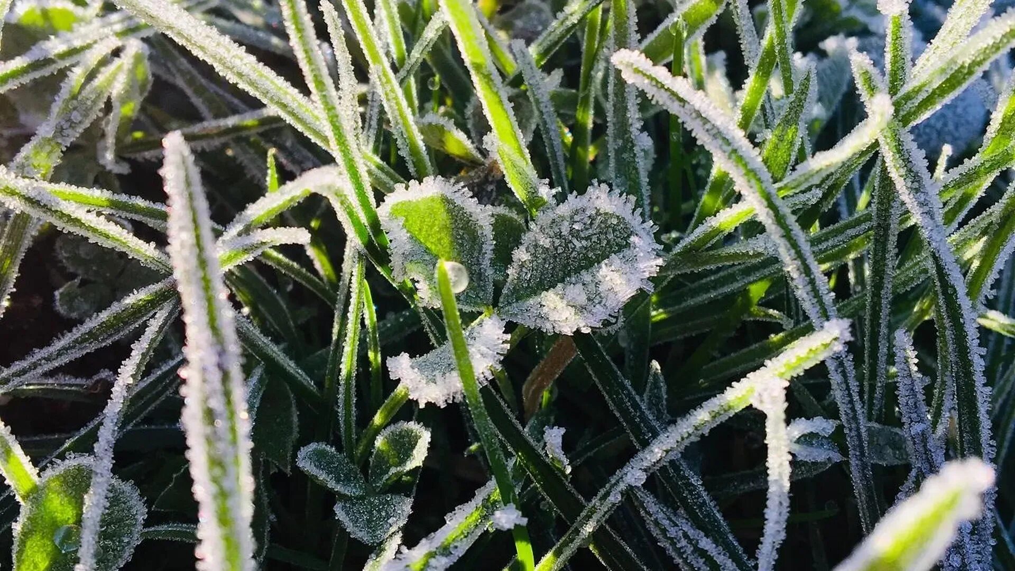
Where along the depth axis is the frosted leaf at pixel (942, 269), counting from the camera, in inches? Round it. around 5 inches
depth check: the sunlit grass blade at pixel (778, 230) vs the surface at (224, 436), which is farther the sunlit grass blade at pixel (778, 230)
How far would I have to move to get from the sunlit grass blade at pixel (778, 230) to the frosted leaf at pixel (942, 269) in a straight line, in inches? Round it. around 1 inch
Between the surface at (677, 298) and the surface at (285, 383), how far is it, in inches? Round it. around 2 inches
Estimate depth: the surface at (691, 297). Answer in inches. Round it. around 5 inches
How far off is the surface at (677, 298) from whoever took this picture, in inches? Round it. around 6 inches
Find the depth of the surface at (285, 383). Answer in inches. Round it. around 5 inches
